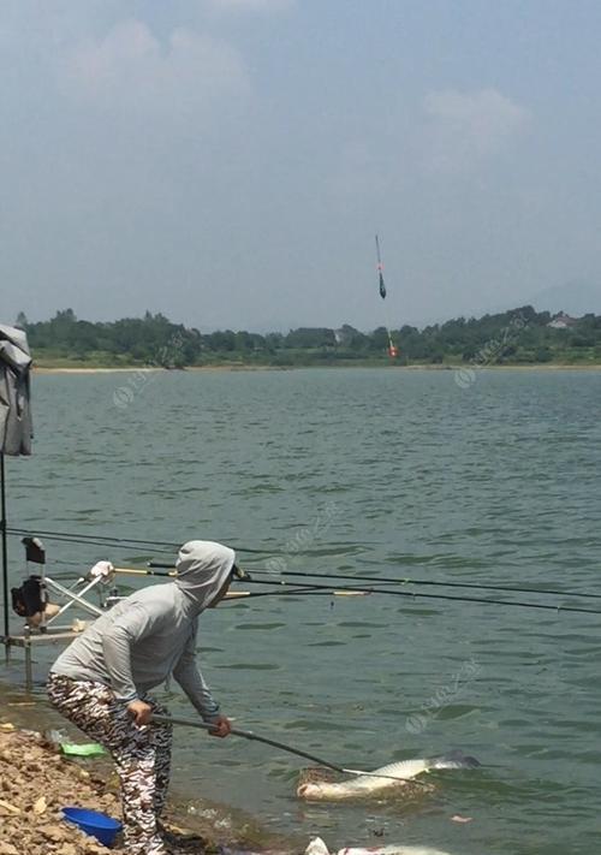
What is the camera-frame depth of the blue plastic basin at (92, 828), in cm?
734.2
